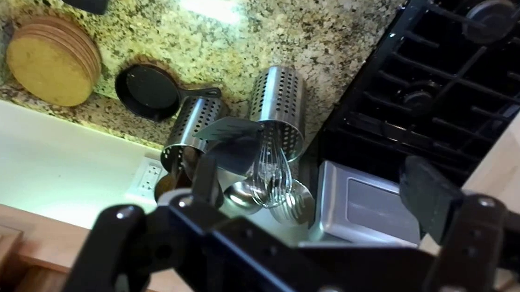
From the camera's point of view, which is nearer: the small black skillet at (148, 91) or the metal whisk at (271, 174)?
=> the metal whisk
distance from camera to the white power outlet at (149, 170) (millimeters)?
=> 785 millimeters
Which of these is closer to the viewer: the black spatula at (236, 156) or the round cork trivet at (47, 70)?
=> the black spatula
